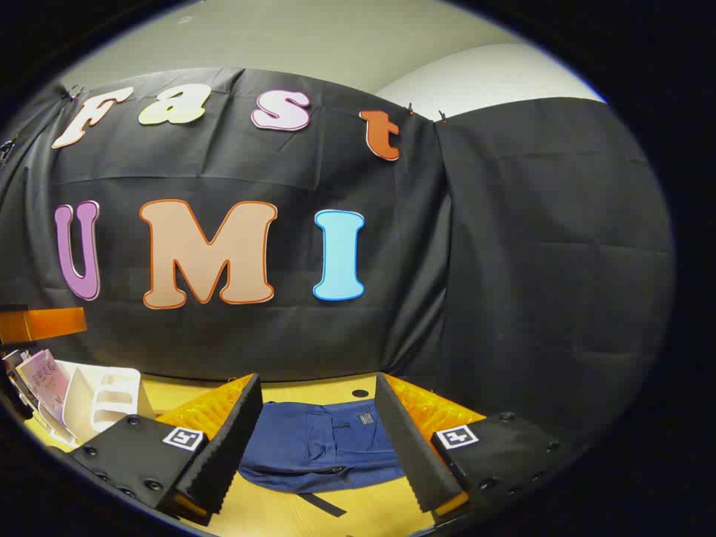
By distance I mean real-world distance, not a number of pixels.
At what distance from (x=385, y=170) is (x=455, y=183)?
370mm

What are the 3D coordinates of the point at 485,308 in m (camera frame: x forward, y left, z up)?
(0.875, -0.527, -0.175)

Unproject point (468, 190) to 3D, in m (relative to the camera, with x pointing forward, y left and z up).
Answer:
(0.933, -0.496, 0.383)

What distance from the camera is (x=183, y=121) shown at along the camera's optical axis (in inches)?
16.52

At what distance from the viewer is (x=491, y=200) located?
0.859 metres

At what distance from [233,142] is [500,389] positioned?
1359 mm

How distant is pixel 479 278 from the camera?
0.906 metres

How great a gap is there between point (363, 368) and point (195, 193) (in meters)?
0.795

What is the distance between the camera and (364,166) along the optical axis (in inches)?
30.82

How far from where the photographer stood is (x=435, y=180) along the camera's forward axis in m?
0.967

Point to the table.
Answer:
[291,514]

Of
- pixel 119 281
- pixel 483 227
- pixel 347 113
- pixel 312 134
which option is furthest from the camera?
pixel 483 227

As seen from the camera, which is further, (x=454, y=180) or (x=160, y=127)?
(x=454, y=180)

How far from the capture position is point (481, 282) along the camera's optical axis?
0.898 meters

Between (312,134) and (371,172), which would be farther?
(371,172)

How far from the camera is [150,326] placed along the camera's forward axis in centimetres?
43.7

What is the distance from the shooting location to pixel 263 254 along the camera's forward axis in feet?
1.904

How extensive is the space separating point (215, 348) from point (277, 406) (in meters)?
0.251
